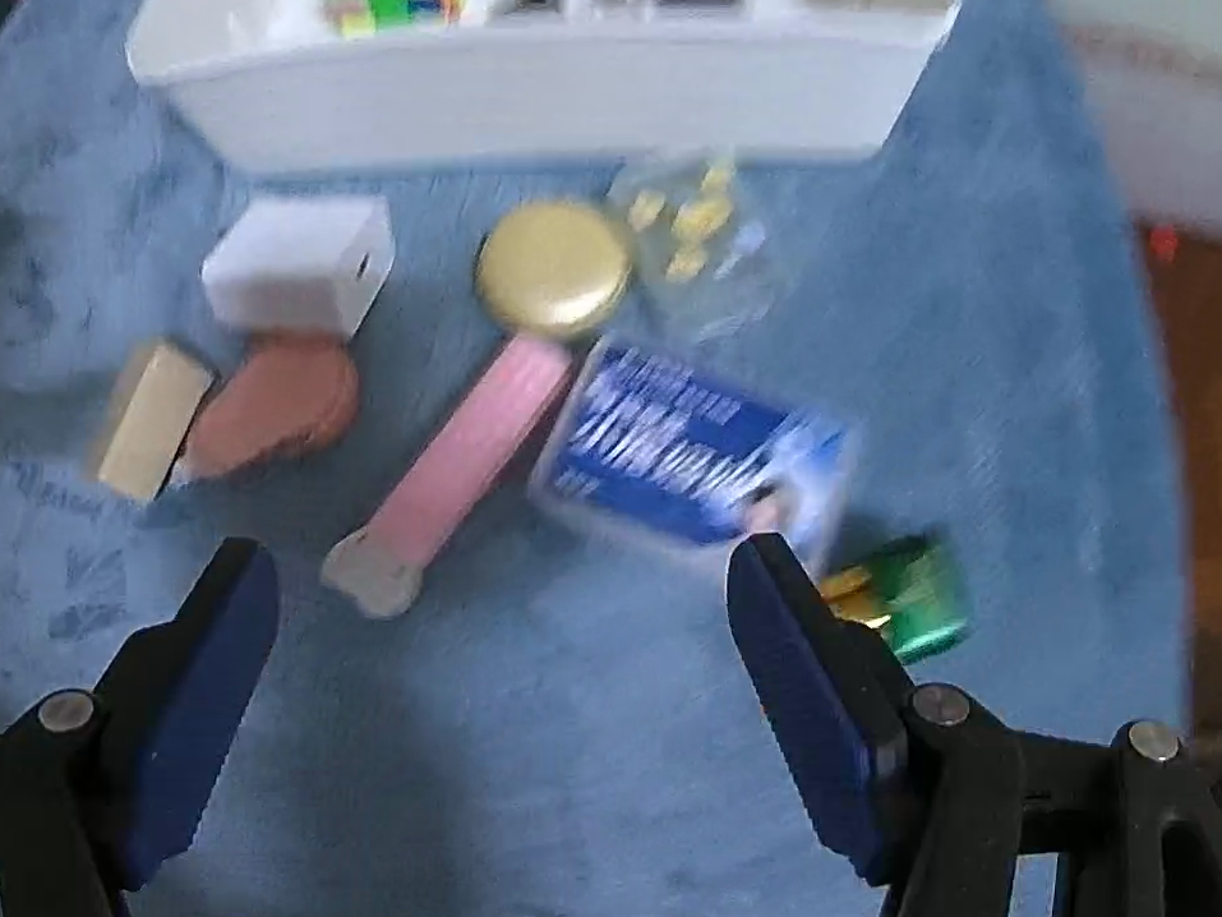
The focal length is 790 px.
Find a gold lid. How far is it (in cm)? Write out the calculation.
Location: (556, 267)
Edge pixels: (479, 254), (629, 283)
Size in pixels = √((629 − 479)² + (283 − 254)²) = 153 px
True size ≈ 5.5 cm
Depth = focal length × true size / size in pixels = 790 × 5.5 / 153 = 28.4 cm
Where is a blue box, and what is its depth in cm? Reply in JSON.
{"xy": [693, 456], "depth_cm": 22.4}
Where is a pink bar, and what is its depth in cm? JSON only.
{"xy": [464, 462], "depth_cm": 24.7}
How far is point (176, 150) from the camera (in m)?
0.354
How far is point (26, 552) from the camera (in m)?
0.274
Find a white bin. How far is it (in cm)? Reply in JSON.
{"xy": [534, 105], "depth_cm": 27.8}
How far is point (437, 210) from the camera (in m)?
0.314
